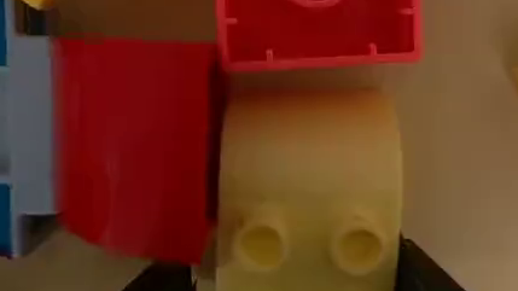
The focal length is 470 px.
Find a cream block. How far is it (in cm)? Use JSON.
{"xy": [308, 190], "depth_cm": 7.8}
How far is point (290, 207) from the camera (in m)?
0.078
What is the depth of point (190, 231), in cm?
7.2
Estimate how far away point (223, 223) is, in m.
0.078
